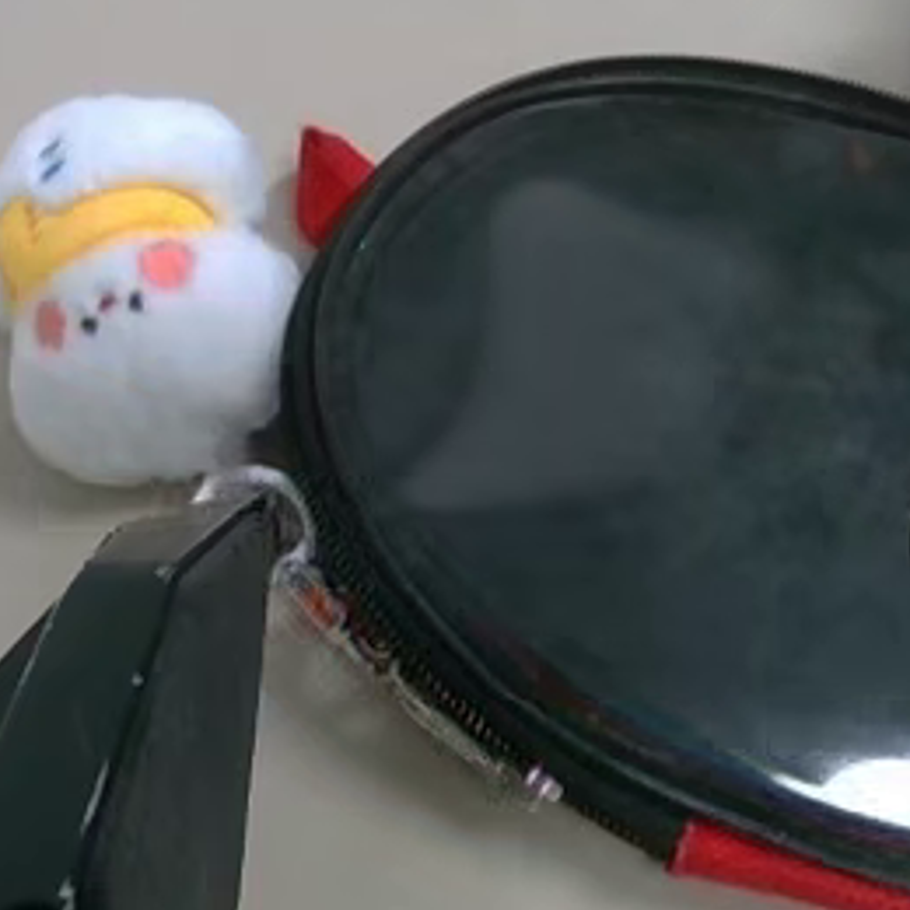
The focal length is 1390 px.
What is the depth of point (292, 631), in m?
0.212
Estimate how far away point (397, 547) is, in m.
0.207
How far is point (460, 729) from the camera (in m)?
0.197
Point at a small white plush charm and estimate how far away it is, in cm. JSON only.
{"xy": [117, 253], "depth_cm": 19.6}
